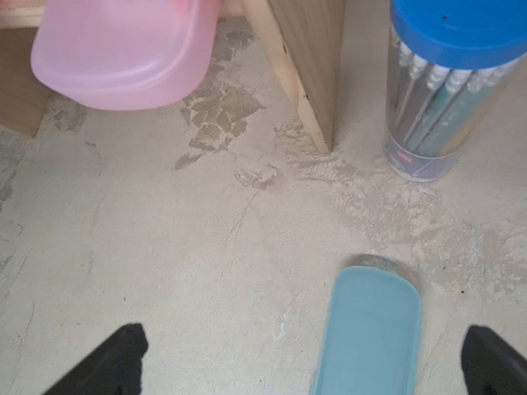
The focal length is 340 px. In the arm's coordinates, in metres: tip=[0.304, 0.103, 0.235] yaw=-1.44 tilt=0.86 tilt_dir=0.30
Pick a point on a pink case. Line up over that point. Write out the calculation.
Pink case: pixel (127, 29)
Spot straight below the gripper: (351, 317)
Offset right in the picture ~ -0.069 m
Offset up in the picture ~ 0.104 m
Picture right, in the arm's axes = (cos(yaw), sin(yaw)) = (cos(-1.44), sin(-1.44)) = (0.130, -0.991)
Picture up, in the arm's axes = (-sin(yaw), cos(yaw)) = (0.991, 0.130)
Move = offset right * picture right + offset up * picture up = -0.069 * (0.130, -0.991) + 0.104 * (0.991, 0.130) = (0.094, 0.082) m
New position = tip + move = (0.304, 0.103) + (0.094, 0.082) = (0.398, 0.185) m
Distance to move = sqrt(0.094**2 + 0.082**2) = 0.125 m
Already lined up (within 0.02 m)? 0.125 >= 0.02, so no
